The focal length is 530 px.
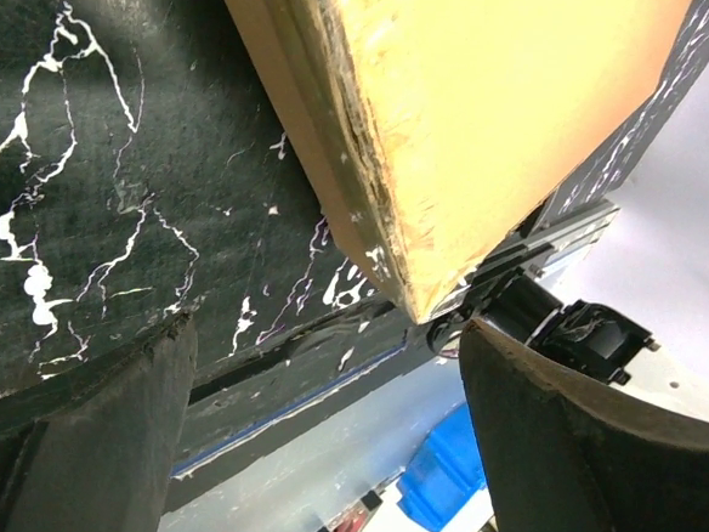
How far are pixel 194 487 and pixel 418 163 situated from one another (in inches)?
12.04

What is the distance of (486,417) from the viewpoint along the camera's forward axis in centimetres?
12.4

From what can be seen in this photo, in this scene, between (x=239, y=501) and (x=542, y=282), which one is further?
(x=542, y=282)

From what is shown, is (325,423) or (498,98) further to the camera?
(325,423)

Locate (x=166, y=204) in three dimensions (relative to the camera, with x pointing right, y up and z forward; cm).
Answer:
(-6.8, 2.2, 18.7)

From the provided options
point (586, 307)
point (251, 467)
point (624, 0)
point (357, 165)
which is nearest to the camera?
point (357, 165)

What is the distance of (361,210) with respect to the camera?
0.576 feet

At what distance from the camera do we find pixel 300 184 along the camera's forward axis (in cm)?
23.3

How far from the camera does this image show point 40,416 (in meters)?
0.075

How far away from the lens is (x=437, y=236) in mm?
202

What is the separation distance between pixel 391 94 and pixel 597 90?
136 millimetres

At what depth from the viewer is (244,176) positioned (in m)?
0.205

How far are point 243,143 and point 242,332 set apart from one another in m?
0.119

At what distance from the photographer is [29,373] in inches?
7.59

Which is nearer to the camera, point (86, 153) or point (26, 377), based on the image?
point (86, 153)

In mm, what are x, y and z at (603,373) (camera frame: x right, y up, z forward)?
(217, -94, 465)

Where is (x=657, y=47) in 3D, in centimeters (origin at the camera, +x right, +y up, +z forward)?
(14.0, 10.1, 24.5)

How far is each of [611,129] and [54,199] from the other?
0.257 m

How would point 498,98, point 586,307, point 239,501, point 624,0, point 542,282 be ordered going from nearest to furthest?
point 498,98
point 624,0
point 239,501
point 586,307
point 542,282

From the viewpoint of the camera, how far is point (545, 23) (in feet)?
0.526

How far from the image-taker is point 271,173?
21.5cm

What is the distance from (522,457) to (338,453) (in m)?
0.505
